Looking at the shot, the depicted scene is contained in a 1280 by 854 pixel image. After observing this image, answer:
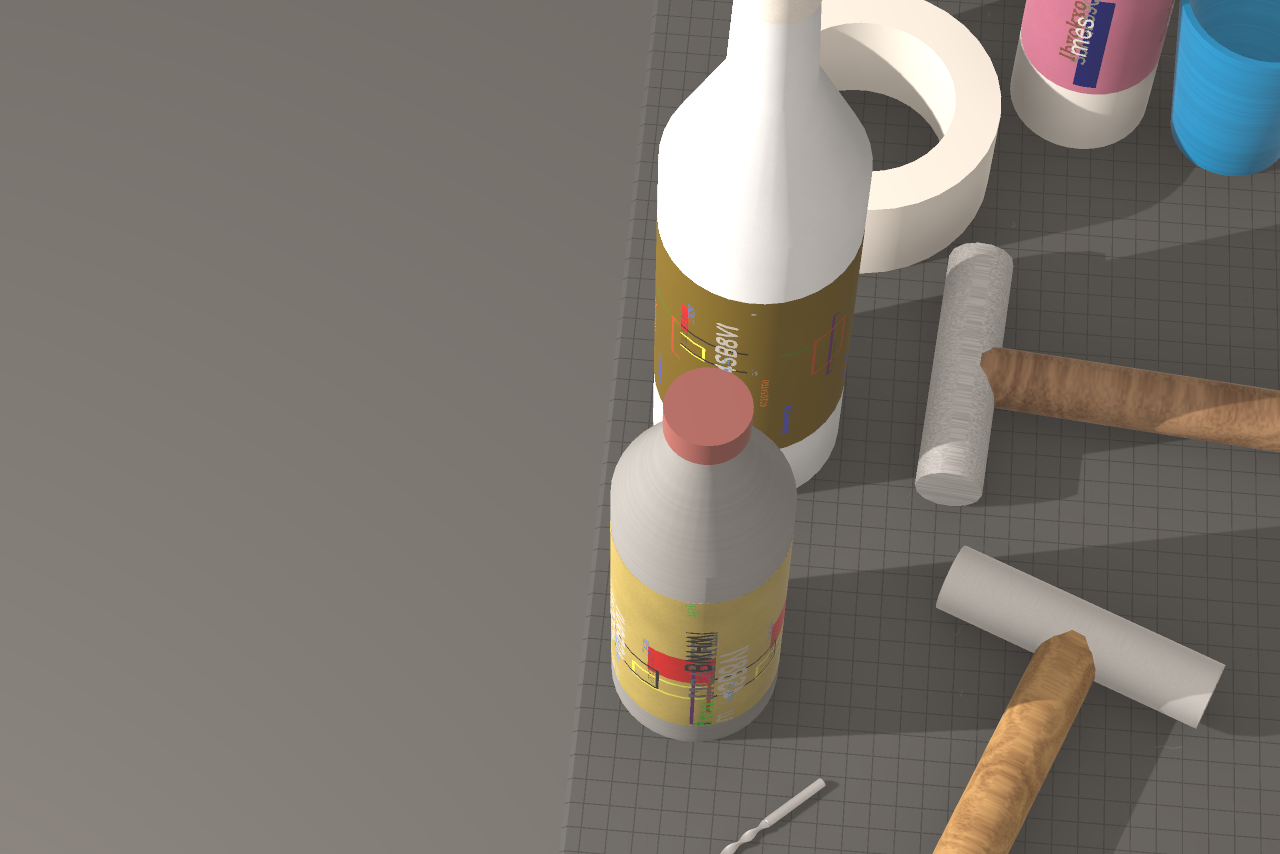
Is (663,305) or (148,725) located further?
(148,725)

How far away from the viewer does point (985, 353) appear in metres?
1.184

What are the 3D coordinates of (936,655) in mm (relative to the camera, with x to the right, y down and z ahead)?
(116, 90, 1146)

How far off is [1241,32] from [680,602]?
1.337 ft

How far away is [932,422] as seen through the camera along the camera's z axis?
1.173m

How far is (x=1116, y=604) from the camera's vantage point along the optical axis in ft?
3.797

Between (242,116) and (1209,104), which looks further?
(242,116)

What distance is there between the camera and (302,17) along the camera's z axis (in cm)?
226.8

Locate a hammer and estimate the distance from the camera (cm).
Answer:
[1053, 387], 117.9 cm

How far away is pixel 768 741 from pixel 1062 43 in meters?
0.317

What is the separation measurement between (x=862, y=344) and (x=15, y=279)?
3.564ft

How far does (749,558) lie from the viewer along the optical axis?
1.004m

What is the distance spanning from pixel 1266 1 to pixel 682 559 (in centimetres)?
41.2

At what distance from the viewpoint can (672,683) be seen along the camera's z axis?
42.66 inches

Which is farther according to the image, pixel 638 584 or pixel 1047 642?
pixel 1047 642

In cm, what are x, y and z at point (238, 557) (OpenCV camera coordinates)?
(-28.0, 9.1, 203.8)

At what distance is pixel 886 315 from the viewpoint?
1.222 m

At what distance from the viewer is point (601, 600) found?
1157 millimetres
